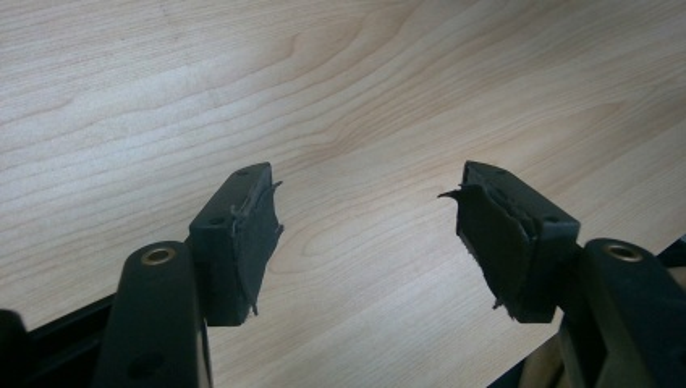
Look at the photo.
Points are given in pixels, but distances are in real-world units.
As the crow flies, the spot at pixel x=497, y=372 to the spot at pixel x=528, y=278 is 7.3 inches.
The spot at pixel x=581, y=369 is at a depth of 2.5 inches.
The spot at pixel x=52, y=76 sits 7.3 inches from the camera.
